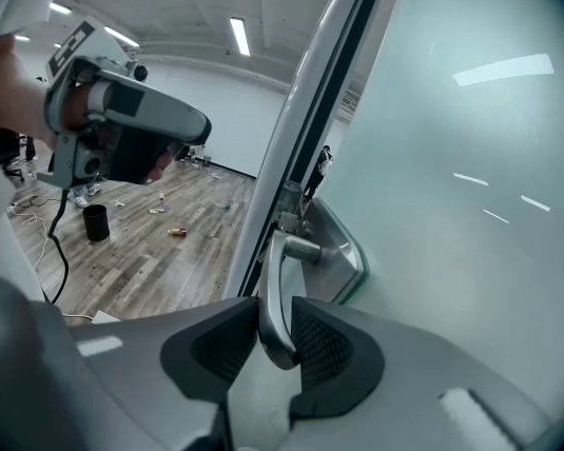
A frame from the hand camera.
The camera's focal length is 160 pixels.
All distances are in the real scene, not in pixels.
A straight line from point 211,286 to point 190,206 would be 1.18 meters long.
Seen from the camera, point 256,86 lies at a depth of 2.94 meters.
The photo places point 291,153 at a depth of 0.22 meters.
In this image, the depth of point 211,286 is roughly 1.11 meters.
From the camera's viewpoint, the closer of point 153,236 and point 190,206 is point 153,236.
Point 235,98 appears at a camera distance of 3.00 meters.
Along the camera's viewing axis, point 235,101 is 3.04 meters out.
